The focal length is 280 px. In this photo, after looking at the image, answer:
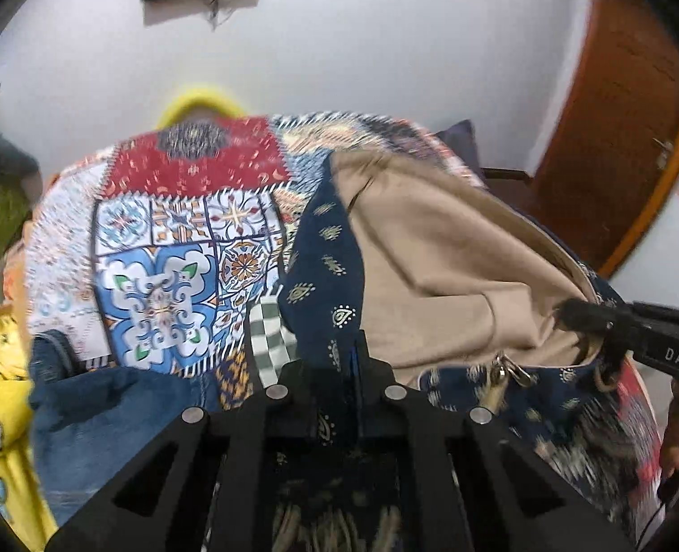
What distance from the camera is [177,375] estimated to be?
21.4cm

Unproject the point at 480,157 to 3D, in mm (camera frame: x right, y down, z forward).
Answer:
(837, -695, 1367)

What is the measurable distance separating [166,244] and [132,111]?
91.0 centimetres

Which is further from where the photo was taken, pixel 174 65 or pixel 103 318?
pixel 174 65

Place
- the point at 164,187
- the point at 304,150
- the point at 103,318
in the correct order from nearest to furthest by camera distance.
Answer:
the point at 103,318 → the point at 164,187 → the point at 304,150

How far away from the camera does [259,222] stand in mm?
279

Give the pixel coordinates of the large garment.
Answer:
(328, 267)

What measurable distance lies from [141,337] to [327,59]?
40.50 inches

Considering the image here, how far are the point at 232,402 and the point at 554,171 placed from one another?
2083 mm

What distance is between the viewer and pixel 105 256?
0.604ft

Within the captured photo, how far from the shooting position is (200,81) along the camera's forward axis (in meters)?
0.684

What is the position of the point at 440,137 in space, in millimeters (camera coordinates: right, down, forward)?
(479, -653, 1125)

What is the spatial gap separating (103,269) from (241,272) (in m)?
0.140

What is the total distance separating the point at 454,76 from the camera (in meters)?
0.925

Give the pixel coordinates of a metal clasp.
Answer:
(507, 376)

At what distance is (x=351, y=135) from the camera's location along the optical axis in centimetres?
36.0

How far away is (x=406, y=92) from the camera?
95.8 cm

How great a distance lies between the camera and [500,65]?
2.928 ft

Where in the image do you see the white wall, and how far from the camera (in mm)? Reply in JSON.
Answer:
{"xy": [382, 49], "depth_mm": 781}

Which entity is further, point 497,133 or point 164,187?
point 497,133
